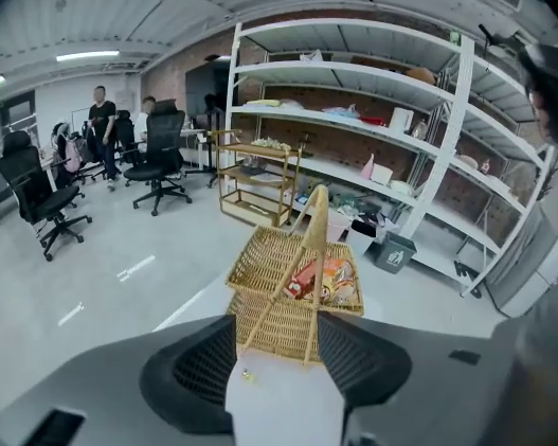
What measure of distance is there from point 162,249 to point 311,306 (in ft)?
4.160

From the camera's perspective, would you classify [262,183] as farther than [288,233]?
Yes

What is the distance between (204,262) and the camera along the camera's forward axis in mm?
1024

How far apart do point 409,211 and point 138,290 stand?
2515 millimetres

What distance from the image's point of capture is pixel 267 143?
1.595 m

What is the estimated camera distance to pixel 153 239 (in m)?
1.104

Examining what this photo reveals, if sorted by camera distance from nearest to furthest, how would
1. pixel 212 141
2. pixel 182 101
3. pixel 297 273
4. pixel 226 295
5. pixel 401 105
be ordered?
pixel 297 273 < pixel 226 295 < pixel 401 105 < pixel 212 141 < pixel 182 101

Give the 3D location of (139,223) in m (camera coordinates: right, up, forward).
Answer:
(-1.347, 0.019, 1.246)

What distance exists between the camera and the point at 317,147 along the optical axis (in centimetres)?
182.2

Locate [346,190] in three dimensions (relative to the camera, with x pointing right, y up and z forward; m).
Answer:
(0.813, 0.401, 1.824)

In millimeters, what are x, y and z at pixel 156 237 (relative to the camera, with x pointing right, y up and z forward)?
(-1022, -111, 1127)

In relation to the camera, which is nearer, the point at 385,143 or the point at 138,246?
the point at 138,246

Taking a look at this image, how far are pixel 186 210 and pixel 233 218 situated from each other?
20.96 inches

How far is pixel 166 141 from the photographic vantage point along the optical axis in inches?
55.27

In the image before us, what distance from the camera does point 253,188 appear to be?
179.6 cm

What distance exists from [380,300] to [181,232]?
1.646m

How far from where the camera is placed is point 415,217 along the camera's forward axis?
104.0cm

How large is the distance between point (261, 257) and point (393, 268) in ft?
4.367

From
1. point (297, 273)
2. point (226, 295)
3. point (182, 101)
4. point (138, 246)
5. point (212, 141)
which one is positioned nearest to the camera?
point (297, 273)

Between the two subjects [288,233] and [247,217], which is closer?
[288,233]

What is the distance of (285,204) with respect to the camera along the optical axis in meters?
1.511

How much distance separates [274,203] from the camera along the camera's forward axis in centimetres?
155.8

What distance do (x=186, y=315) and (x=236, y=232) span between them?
1038 mm
